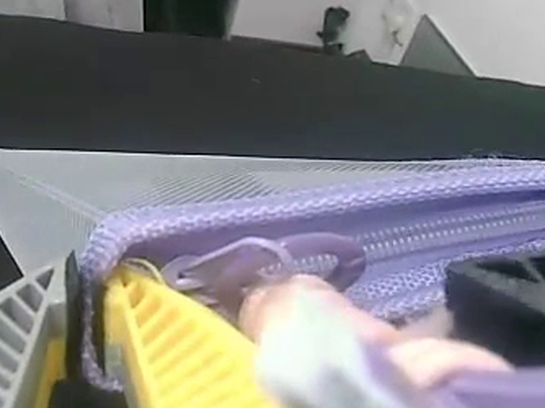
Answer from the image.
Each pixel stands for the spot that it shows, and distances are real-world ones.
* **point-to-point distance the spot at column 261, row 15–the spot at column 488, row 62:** 826 millimetres
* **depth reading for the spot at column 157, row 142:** 377 millimetres
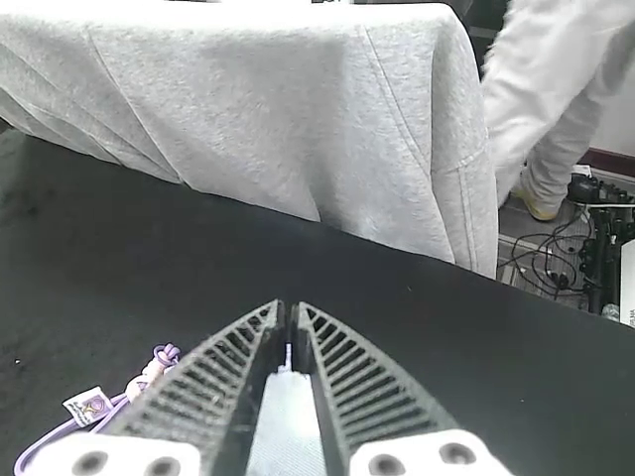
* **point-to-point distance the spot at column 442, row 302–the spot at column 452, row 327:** 25 millimetres
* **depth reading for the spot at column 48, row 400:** 370 millimetres
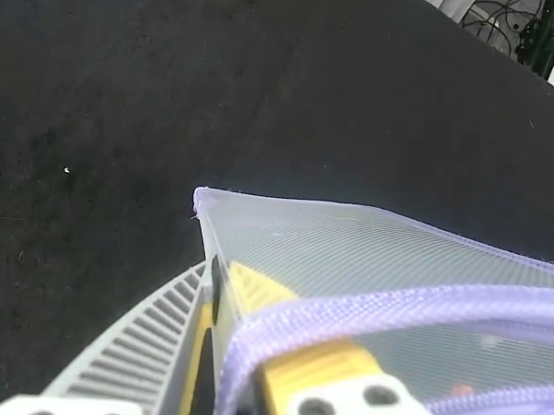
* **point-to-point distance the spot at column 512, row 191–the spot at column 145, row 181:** 257 millimetres
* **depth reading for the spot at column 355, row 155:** 288 millimetres
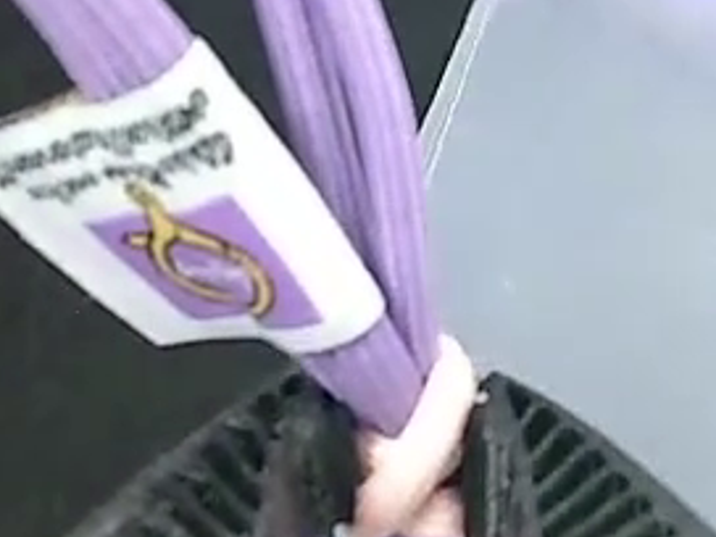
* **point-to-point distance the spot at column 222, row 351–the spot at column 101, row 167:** 198 millimetres
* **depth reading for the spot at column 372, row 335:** 114 millimetres
